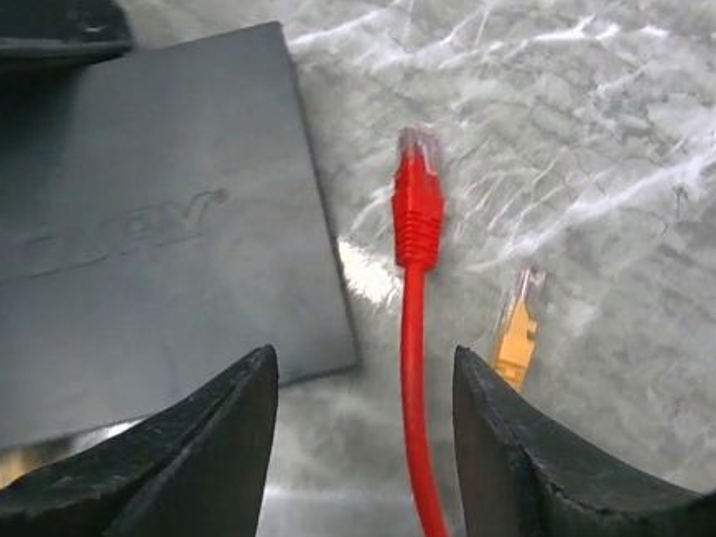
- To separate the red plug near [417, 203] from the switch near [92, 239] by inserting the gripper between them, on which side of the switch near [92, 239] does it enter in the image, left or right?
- right
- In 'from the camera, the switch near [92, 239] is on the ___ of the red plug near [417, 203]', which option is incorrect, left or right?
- right
